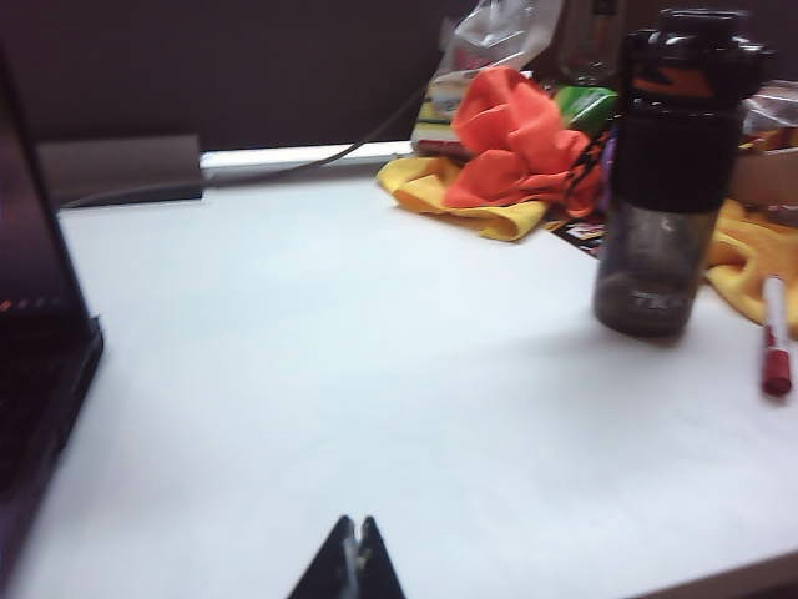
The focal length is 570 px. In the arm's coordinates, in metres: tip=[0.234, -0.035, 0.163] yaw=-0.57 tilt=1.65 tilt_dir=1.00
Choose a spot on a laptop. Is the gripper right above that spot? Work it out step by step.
Laptop: pixel (51, 342)
Where the gripper would land: below the picture
Offset right in the picture ≈ -0.228 m
Offset up in the picture ≈ 0.237 m
Picture right, in the arm's axes = (cos(yaw), sin(yaw)) = (cos(-0.57), sin(-0.57)) = (0.842, -0.540)
Picture up, in the arm's axes = (-sin(yaw), cos(yaw)) = (0.540, 0.842)
Move = offset right · picture right + offset up · picture up = -0.228 · (0.842, -0.540) + 0.237 · (0.540, 0.842) = (-0.064, 0.323) m
Goal = tip + move = (0.234, -0.035) + (-0.064, 0.323) = (0.170, 0.288) m
Distance to move = √((-0.064)² + 0.323²) = 0.329 m
Lined up (within 0.02 m)? 0.329 ≥ 0.02, so no
